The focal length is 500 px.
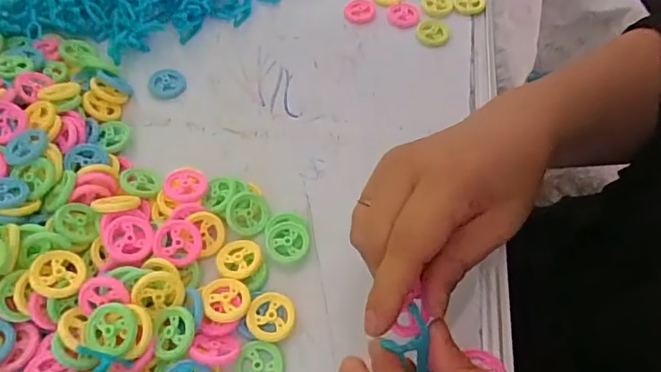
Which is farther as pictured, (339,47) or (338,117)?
(339,47)

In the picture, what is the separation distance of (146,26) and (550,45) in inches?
25.26

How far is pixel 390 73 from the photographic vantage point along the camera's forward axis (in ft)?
1.442

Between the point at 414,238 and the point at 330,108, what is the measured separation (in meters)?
0.198

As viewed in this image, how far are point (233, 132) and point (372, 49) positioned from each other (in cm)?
15.2

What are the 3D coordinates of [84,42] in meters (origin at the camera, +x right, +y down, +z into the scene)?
(-0.217, -0.127, 0.435)

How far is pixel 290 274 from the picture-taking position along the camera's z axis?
0.325m

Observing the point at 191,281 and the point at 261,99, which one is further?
the point at 261,99

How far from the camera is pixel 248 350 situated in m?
0.298

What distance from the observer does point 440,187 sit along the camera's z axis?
0.241m

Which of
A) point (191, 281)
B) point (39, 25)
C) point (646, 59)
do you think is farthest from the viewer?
point (39, 25)

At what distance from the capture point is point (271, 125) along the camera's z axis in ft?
1.300

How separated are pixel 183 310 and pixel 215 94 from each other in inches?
7.72

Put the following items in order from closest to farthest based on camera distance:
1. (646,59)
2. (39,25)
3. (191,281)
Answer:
(191,281), (646,59), (39,25)

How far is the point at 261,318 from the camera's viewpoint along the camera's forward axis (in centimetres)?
30.5

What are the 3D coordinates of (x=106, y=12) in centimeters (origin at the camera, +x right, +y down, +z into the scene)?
(-19.8, -15.4, 43.6)

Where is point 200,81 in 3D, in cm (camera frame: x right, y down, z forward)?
(-11.1, -8.9, 42.2)

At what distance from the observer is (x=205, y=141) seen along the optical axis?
0.397 meters

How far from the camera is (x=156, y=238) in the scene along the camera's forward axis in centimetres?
31.6

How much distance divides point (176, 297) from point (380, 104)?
222mm

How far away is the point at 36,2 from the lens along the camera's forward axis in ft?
1.412

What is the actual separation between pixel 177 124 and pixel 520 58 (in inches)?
17.65
